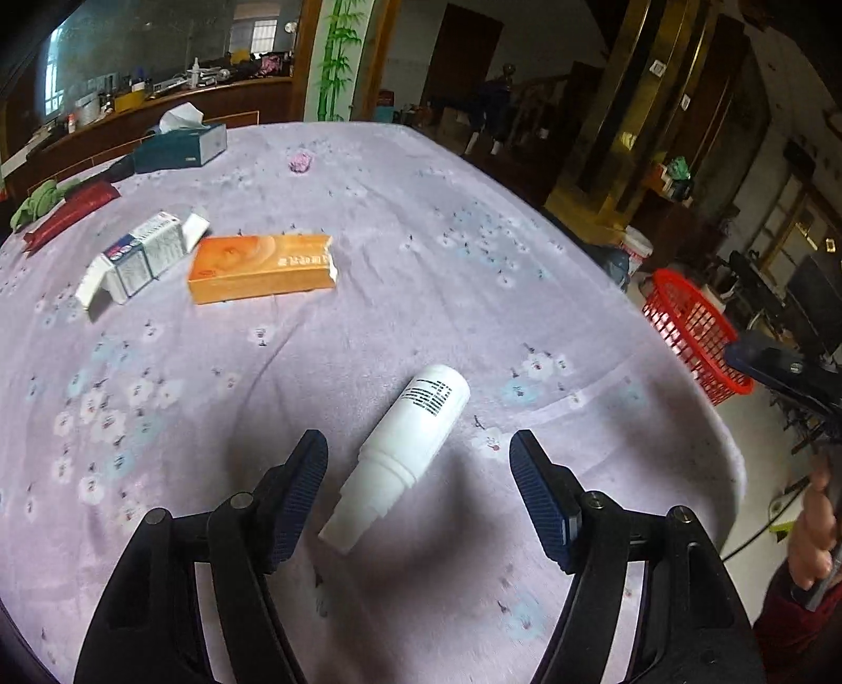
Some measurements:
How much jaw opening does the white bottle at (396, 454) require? 28 millimetres
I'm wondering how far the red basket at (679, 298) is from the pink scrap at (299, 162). 572 millimetres
